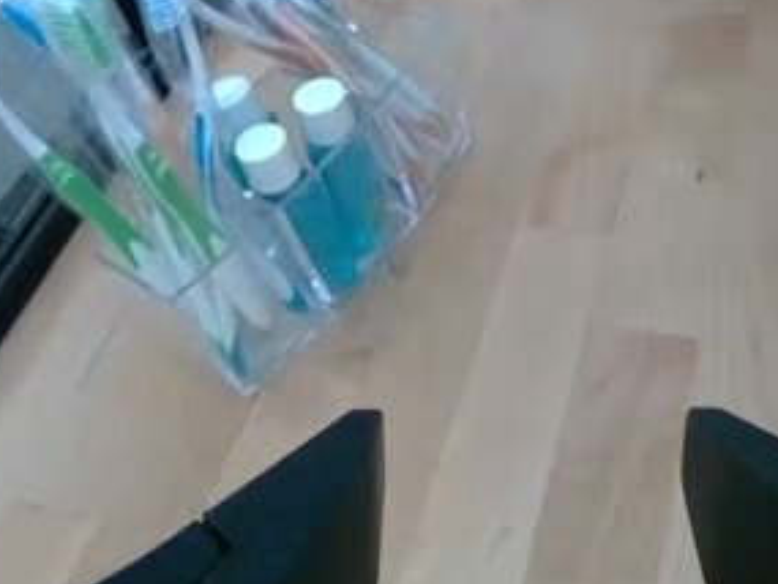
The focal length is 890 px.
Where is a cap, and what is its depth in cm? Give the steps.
Pixel: (266, 156)
Edge pixels: (251, 127), (283, 190)
Size in the image = √((283 - 251)² + (190 - 127)²) = 71 px
Actual size ≈ 2.9 cm
Distance from the camera = focal length · actual size / size in the image = 890 · 2.9 / 71 = 36.4 cm
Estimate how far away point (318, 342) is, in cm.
41.8
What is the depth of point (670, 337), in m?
0.379
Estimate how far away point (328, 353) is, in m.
0.413
